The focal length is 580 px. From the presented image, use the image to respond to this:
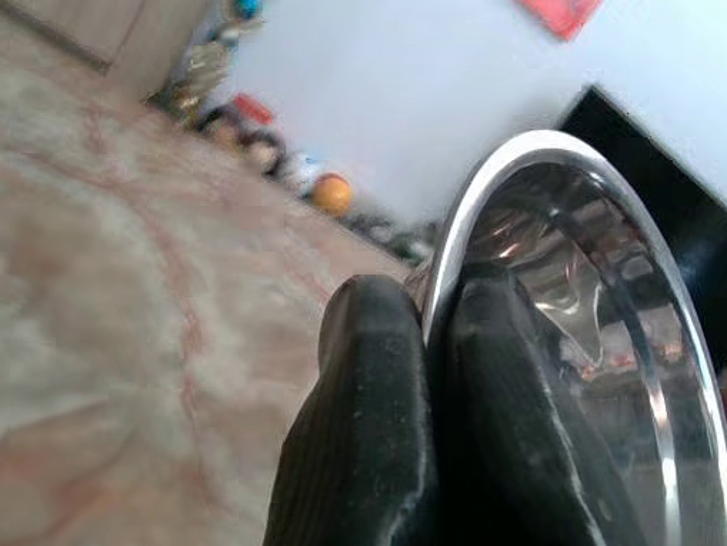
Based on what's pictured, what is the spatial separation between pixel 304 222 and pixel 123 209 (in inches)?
12.94

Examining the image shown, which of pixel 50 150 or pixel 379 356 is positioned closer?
pixel 379 356

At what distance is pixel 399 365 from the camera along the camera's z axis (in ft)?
0.221

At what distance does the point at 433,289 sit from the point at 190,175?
62.0 cm

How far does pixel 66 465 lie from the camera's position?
0.815 ft

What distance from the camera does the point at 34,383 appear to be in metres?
0.275

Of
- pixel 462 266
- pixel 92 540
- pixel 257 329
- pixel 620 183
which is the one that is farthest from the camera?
pixel 257 329

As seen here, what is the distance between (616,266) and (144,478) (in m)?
0.222

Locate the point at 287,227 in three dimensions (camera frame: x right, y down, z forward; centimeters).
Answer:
(-9.3, -5.5, 72.0)

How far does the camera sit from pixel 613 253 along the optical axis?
0.178 metres

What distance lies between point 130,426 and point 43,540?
7.6 centimetres

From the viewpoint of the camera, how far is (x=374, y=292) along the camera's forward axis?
0.085 metres

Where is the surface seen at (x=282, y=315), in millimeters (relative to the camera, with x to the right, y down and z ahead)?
(-69, 36, 499)

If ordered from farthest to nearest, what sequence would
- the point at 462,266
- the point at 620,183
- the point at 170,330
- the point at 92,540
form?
the point at 170,330 → the point at 92,540 → the point at 620,183 → the point at 462,266

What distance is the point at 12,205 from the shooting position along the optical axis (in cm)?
39.0

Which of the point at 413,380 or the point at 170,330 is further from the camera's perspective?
the point at 170,330

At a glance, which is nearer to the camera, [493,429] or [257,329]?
[493,429]

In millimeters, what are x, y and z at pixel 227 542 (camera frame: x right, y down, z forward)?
(-62, 123, 265)

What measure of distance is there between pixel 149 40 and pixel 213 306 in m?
0.776

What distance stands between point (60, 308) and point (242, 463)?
136mm

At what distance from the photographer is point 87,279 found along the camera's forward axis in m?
0.372

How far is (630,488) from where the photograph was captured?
0.599 feet

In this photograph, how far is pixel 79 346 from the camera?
0.315m
